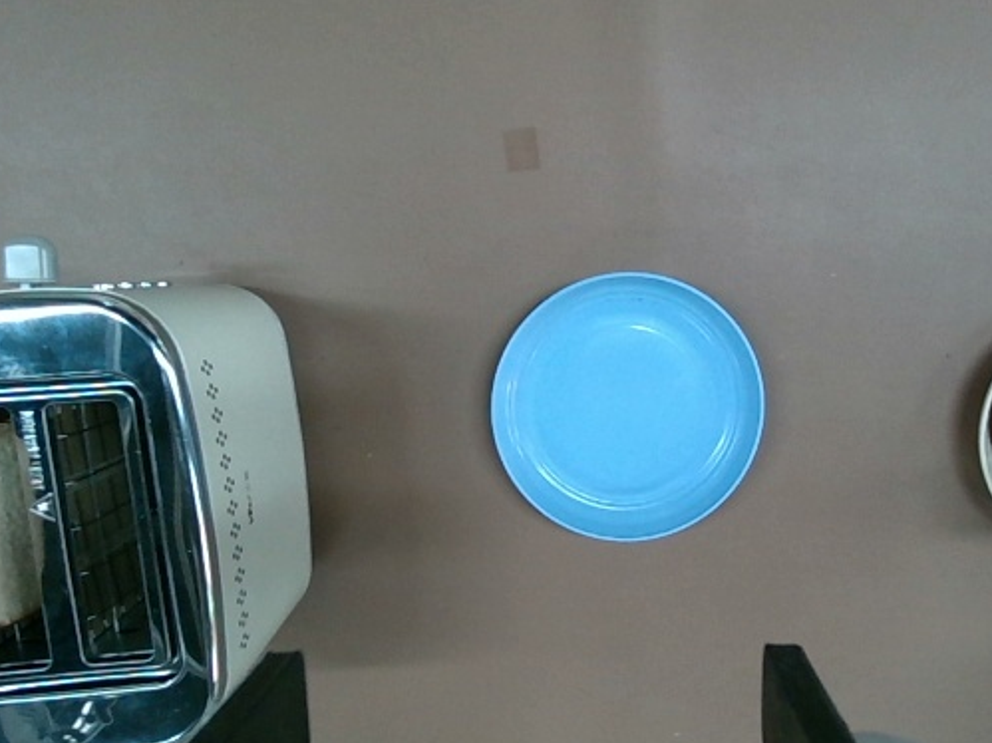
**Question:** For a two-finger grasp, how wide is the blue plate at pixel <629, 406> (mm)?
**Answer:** 201 millimetres, roughly.

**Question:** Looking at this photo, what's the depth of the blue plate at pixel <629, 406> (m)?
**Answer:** Depth: 0.576 metres.

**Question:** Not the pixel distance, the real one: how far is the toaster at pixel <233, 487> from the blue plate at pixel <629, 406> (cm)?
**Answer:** About 27.5 centimetres apart.

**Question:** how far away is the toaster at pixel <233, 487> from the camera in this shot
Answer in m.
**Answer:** Close to 0.429 metres.

